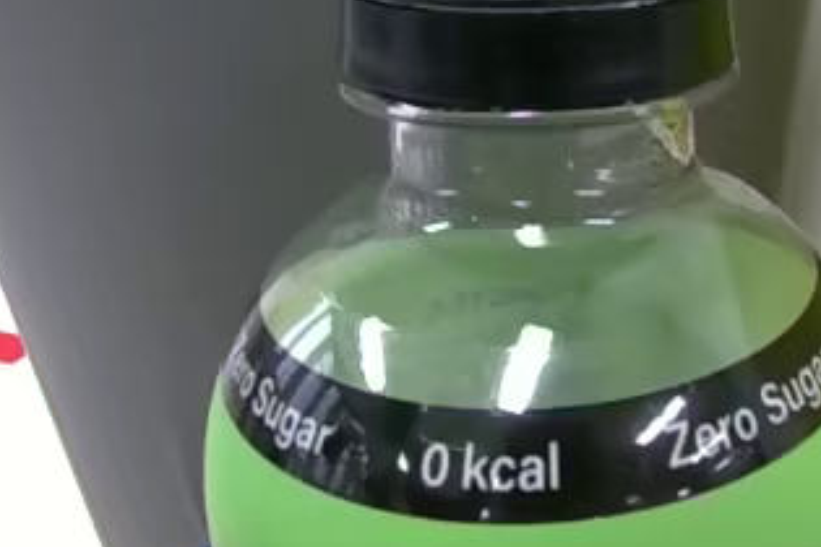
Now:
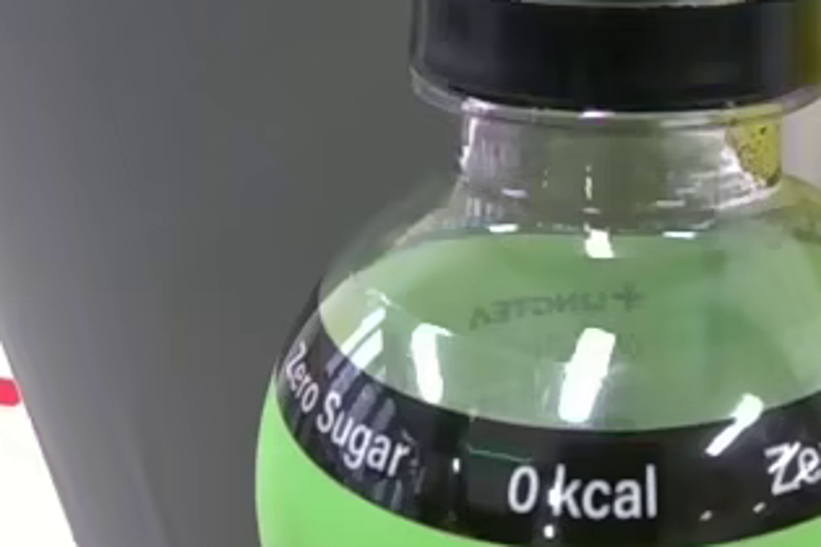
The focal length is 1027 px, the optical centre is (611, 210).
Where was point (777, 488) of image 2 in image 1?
moved
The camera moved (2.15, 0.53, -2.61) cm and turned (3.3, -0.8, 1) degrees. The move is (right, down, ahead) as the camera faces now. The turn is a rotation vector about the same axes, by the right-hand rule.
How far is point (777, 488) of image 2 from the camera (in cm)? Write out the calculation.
Same point in image 1: it moved, so can't triangulate
Depth by eye: about 7.4 cm
